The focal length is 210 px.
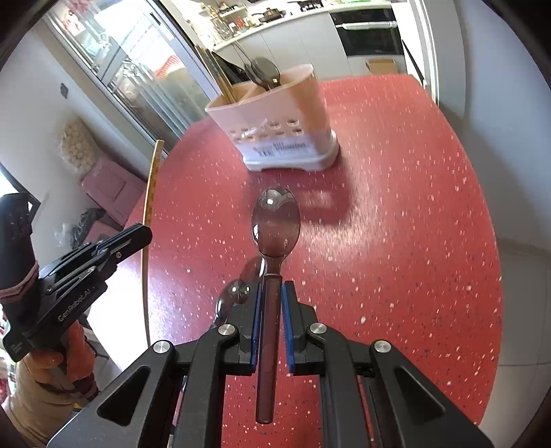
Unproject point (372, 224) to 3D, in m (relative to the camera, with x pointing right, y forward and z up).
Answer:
(0.109, 0.209, 0.012)

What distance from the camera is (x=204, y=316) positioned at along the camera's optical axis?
239 millimetres

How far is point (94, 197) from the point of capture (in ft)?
3.580

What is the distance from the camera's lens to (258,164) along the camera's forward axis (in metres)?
0.320

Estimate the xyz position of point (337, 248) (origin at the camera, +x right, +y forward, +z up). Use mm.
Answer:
(70, 213, -14)

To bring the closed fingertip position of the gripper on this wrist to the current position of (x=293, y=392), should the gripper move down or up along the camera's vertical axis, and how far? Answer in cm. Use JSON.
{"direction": "down", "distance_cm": 10.8}

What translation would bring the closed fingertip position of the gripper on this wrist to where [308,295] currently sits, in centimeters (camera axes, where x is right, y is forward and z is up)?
(3.7, 7.2, -2.3)

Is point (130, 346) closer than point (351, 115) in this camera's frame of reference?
Yes

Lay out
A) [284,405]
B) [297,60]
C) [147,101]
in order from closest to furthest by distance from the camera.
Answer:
[284,405] → [147,101] → [297,60]

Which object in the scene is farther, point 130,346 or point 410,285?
point 130,346

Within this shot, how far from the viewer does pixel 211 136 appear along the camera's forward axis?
520 millimetres

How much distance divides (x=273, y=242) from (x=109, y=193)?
1.578 meters

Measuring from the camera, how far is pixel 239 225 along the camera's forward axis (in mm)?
292

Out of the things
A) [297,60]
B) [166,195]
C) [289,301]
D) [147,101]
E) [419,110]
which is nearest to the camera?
[289,301]

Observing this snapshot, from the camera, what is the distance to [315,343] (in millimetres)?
71

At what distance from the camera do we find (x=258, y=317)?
3.16 inches

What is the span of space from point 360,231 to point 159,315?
0.296 meters

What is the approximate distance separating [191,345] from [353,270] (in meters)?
0.167

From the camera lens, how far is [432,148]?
0.214 metres

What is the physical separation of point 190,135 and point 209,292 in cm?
56.7

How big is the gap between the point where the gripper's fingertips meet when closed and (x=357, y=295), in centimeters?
9.7

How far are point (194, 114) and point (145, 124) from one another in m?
0.379

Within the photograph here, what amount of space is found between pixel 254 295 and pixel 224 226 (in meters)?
0.221

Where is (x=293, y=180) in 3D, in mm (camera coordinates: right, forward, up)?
(33, 292, 78)

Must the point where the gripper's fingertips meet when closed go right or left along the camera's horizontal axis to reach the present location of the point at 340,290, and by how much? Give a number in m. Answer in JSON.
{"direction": "right", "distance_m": 0.066}

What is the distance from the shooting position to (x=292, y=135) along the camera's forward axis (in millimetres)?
244
